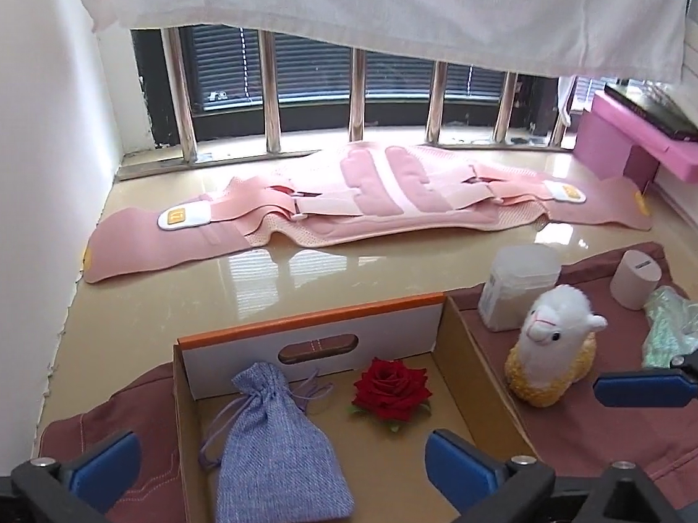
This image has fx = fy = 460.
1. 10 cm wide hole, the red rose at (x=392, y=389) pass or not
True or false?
True
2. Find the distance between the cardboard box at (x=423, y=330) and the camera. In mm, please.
Around 389 mm
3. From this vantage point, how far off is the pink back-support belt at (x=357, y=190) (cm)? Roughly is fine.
Around 61 cm
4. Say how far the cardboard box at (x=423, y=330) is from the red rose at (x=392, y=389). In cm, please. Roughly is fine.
Around 7 cm
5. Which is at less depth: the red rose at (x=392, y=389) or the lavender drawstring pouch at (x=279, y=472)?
The lavender drawstring pouch
